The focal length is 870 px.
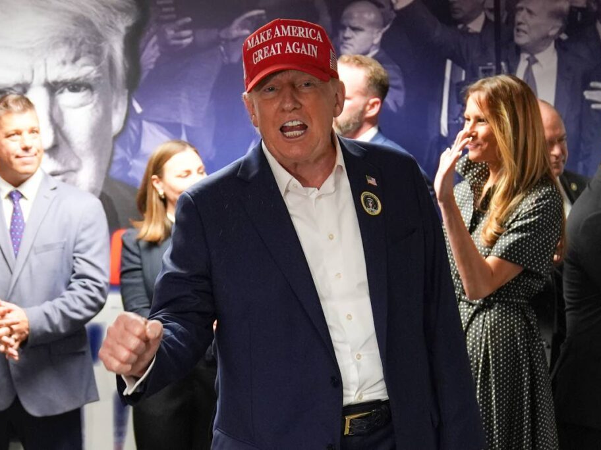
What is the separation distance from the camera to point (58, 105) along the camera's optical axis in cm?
463

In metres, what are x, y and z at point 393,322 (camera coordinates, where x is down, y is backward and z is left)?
(0.24, -2.17, -0.23)

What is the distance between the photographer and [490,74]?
4877 millimetres

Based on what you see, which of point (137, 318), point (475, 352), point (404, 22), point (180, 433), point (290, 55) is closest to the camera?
point (137, 318)

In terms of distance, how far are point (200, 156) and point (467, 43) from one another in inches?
63.9

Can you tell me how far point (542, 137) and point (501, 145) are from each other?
0.51 feet

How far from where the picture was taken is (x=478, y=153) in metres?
3.38

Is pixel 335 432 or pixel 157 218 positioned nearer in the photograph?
pixel 335 432

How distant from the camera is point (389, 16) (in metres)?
4.82

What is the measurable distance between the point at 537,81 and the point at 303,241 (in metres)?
3.13

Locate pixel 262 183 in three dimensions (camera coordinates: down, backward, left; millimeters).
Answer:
(-106, -2231, 97)

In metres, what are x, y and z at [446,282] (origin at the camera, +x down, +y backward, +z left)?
(0.15, -2.28, -0.38)

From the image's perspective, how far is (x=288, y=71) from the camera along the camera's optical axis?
230 cm

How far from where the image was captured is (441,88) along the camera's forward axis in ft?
16.0

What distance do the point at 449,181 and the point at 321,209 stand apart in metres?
1.04

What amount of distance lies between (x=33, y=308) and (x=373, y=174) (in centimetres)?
216

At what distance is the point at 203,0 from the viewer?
186 inches

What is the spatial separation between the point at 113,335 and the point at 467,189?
82.4 inches

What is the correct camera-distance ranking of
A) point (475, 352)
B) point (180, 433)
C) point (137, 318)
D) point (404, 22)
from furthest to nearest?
point (404, 22)
point (180, 433)
point (475, 352)
point (137, 318)

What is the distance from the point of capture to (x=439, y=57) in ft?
16.0

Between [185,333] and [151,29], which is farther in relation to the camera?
[151,29]

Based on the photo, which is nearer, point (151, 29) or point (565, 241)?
point (565, 241)

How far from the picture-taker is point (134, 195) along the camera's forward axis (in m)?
4.70
